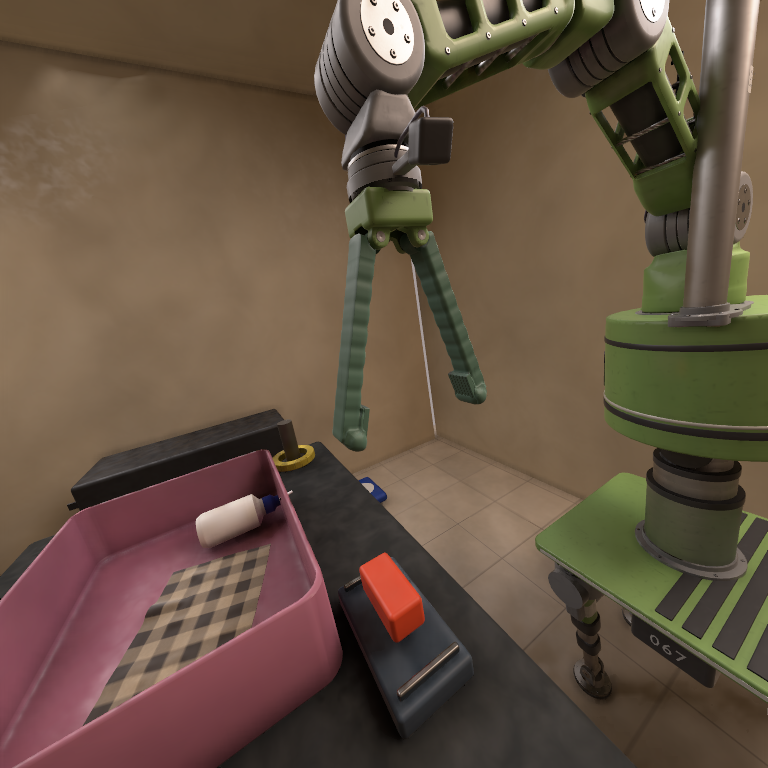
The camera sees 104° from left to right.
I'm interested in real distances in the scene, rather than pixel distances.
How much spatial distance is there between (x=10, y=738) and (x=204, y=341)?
1.701 m

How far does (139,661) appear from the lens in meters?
0.405

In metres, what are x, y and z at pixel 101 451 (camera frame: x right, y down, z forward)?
(-1.541, 0.368, 1.611)

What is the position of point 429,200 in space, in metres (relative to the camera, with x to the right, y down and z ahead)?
(0.042, -0.170, 0.273)

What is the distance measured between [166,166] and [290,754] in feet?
7.461

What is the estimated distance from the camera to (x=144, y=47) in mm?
1402

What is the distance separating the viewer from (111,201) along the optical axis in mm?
1499

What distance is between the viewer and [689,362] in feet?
1.741

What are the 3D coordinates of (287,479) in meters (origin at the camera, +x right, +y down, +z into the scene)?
(-0.276, 0.273, 0.846)

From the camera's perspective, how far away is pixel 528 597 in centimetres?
120.6

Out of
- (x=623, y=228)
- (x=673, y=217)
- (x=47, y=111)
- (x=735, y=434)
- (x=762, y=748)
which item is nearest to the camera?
(x=735, y=434)

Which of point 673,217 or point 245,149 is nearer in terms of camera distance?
point 673,217

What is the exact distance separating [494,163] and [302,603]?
2.068 metres

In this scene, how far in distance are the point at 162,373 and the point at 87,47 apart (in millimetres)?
1528

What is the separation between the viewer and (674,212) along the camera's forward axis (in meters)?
0.574

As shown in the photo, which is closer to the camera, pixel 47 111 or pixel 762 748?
pixel 762 748

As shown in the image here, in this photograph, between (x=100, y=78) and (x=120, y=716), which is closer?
(x=120, y=716)

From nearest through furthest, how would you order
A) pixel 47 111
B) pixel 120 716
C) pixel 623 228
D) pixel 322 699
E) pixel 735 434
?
pixel 120 716 → pixel 322 699 → pixel 735 434 → pixel 623 228 → pixel 47 111

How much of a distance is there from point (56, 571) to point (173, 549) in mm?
167

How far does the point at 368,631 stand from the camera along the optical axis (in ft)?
1.227

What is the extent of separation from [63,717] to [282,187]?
224.2 centimetres

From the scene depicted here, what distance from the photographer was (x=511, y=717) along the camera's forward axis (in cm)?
30.1

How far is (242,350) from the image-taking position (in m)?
1.877
